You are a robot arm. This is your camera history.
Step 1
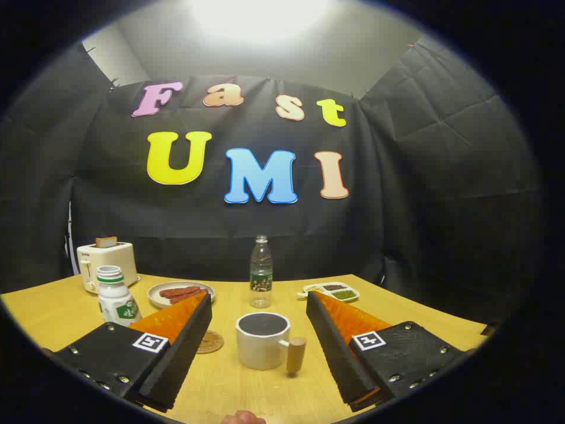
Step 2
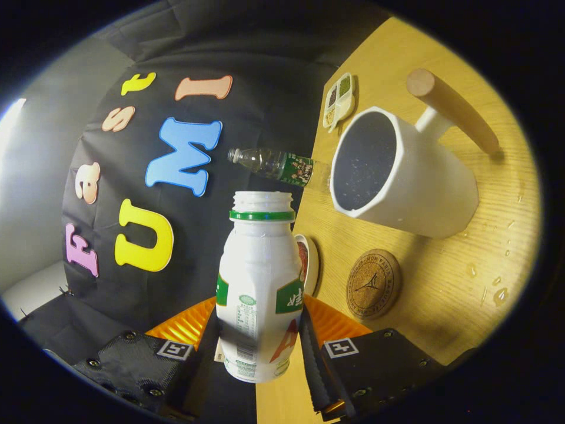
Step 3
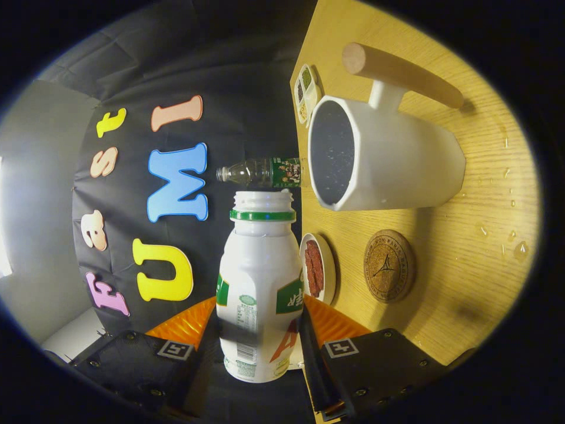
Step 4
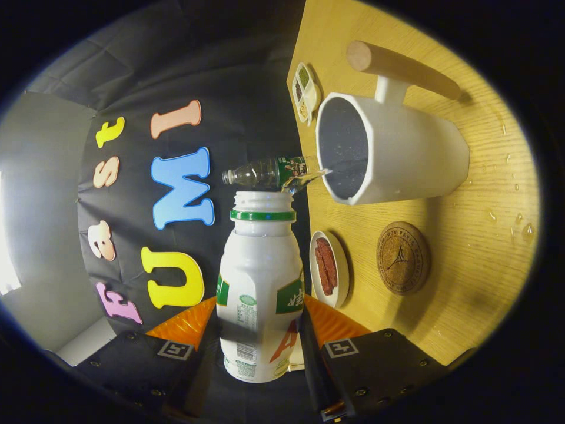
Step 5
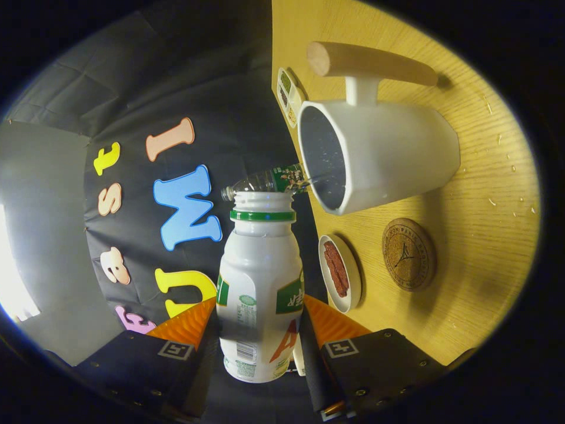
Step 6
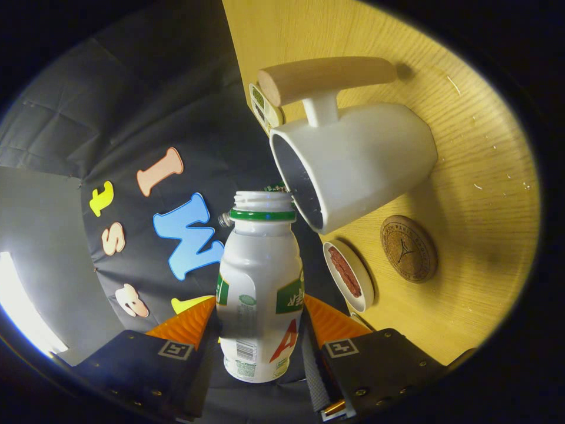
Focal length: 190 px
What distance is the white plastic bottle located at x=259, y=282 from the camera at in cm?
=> It's roughly 9.3 centimeters from the lens.
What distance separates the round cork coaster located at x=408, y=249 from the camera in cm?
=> 19.7 centimeters, roughly.
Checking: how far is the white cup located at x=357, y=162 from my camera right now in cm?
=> Estimated at 10.6 centimeters.
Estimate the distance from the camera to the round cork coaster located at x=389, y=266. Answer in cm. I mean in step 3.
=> It's about 20.0 centimeters away.
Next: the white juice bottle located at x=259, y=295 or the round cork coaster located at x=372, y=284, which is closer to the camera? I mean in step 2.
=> The white juice bottle, I think.
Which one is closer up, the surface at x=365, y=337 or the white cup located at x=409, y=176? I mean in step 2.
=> The surface at x=365, y=337.
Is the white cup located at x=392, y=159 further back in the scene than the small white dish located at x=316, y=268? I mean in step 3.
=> nope
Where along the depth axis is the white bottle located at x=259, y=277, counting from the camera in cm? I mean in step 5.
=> The depth is 9.4 centimeters.
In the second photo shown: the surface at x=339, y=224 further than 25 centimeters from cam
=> yep
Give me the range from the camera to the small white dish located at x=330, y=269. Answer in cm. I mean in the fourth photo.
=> Maybe 39.3 centimeters.
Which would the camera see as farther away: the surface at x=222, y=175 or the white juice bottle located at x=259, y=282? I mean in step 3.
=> The surface at x=222, y=175 is farther.
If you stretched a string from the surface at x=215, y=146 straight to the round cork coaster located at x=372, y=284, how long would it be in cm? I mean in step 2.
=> Estimated: 71.4 centimeters.
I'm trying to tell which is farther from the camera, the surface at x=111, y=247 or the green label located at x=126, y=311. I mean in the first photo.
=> I think the surface at x=111, y=247.
